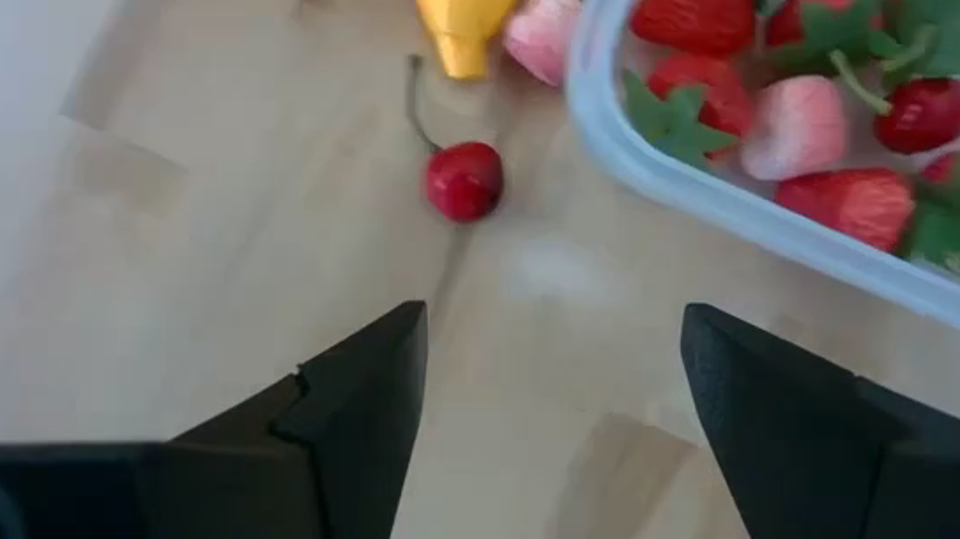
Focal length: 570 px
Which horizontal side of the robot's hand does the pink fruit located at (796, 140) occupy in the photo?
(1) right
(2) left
1

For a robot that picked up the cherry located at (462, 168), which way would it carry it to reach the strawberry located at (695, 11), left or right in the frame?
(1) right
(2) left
1

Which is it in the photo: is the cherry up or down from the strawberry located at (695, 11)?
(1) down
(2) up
1

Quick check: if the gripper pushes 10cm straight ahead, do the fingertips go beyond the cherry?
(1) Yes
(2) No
1

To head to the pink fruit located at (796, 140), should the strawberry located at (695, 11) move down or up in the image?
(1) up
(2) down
2

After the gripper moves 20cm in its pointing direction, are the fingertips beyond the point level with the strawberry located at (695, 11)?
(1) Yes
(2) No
1

